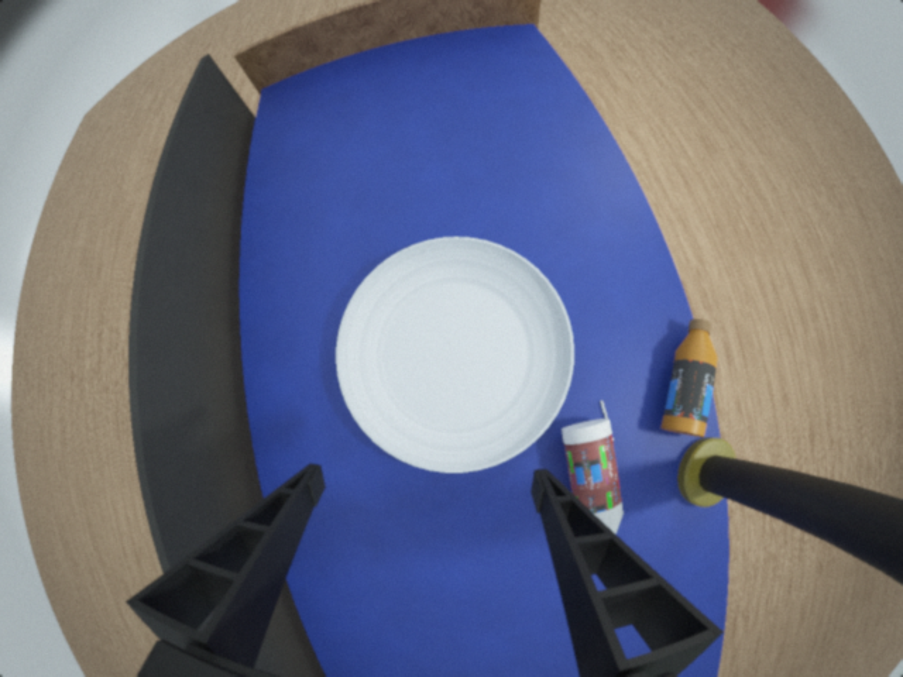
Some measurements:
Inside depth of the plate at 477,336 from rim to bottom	3 centimeters
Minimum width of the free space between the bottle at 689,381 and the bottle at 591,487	7 centimeters
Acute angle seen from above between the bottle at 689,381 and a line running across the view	73°
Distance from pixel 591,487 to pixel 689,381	16 centimeters
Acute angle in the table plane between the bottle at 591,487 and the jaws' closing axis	79°
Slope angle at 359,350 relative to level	28°
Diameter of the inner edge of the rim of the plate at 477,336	26 centimeters
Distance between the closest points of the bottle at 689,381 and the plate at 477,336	13 centimeters
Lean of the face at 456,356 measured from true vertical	90°
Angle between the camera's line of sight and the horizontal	78°
